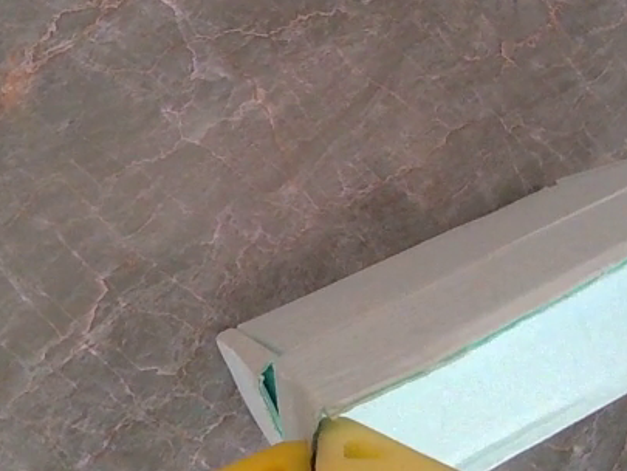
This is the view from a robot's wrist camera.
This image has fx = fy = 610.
So how far away from us is the surface at x=11, y=358 in this picture?
Options: 0.200 m | 0.107 m
0.200 m
Distance of the surface at x=341, y=30 from the lens?
Options: 0.160 m | 0.239 m | 0.107 m
0.239 m
distance from camera to the surface at x=378, y=72?
Options: 0.170 m | 0.243 m
0.243 m
What's the depth of the surface at x=449, y=107 in this frame?
Options: 0.250 m | 0.491 m
0.250 m
Distance of the surface at x=157, y=217 from the lens?
Options: 0.380 m | 0.216 m
0.216 m
